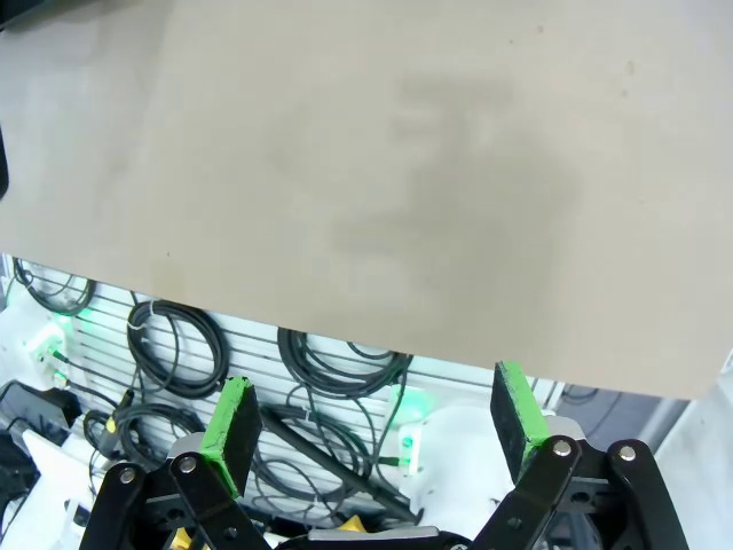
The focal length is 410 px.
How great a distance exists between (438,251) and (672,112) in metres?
0.235

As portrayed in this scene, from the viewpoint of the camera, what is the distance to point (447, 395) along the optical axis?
0.554 m

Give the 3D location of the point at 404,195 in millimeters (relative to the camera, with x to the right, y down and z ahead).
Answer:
(29, -71, 319)

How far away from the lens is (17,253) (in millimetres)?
419

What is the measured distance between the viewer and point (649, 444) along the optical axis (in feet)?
4.626

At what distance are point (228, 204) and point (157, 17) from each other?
7.57 inches

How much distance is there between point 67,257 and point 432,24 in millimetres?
457

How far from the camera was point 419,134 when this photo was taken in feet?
0.977

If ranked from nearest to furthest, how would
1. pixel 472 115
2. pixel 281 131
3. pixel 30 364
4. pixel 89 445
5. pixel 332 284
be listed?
pixel 472 115 < pixel 281 131 < pixel 332 284 < pixel 30 364 < pixel 89 445

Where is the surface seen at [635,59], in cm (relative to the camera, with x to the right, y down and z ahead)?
(20.8, -17.7, 24.0)

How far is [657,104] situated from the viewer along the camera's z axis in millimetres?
250

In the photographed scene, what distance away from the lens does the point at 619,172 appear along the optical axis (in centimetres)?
27.9

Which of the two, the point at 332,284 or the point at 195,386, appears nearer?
the point at 332,284

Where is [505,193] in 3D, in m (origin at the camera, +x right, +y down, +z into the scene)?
(0.107, -0.072, 0.305)

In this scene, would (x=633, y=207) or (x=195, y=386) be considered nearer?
(x=633, y=207)

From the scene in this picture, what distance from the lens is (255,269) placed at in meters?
0.367

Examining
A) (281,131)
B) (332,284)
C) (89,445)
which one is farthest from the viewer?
(89,445)

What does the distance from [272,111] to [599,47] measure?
0.867 feet

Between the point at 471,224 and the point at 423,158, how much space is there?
6.4 cm

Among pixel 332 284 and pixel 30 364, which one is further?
pixel 30 364

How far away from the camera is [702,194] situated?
0.879 ft

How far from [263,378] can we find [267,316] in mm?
253

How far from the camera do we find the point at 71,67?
1.013ft
